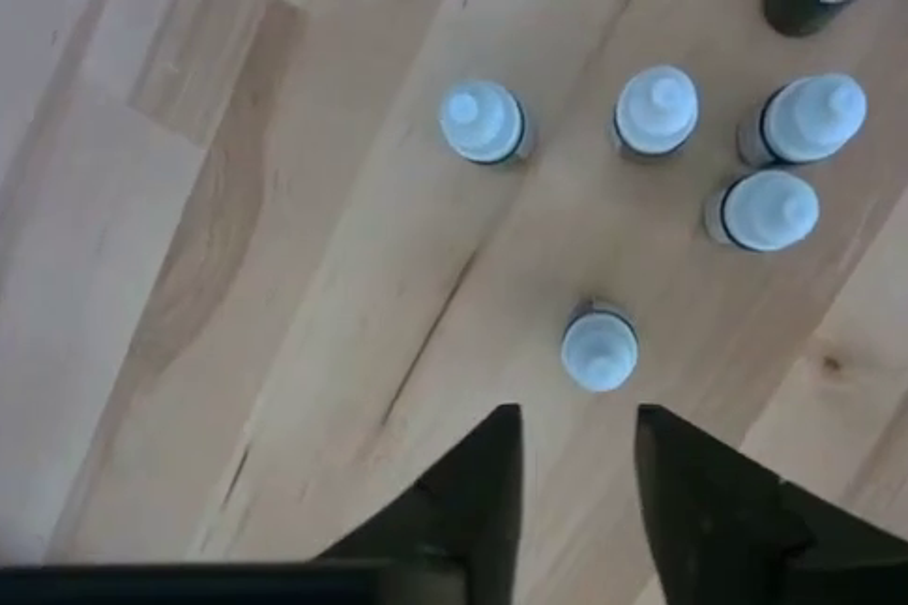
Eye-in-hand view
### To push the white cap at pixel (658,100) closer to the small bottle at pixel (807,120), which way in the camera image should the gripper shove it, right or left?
right

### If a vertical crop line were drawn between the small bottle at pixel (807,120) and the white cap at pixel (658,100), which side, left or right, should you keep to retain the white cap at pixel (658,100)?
left

